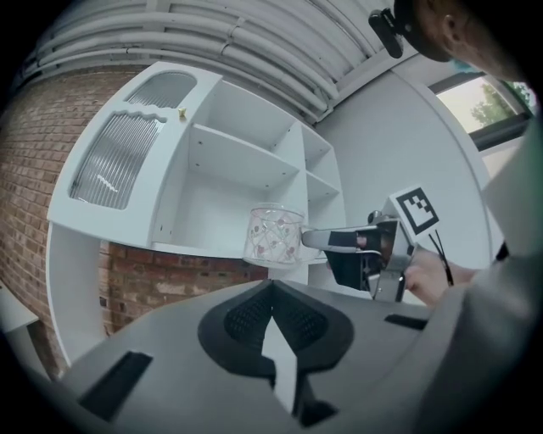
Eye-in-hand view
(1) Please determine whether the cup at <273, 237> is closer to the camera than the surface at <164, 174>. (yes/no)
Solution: yes
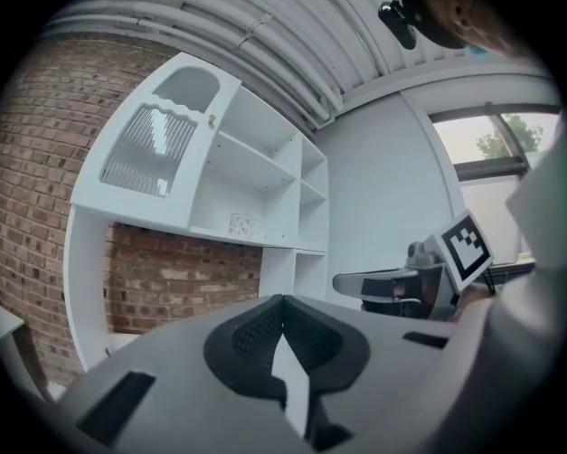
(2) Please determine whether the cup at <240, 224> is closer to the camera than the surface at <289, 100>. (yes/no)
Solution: yes
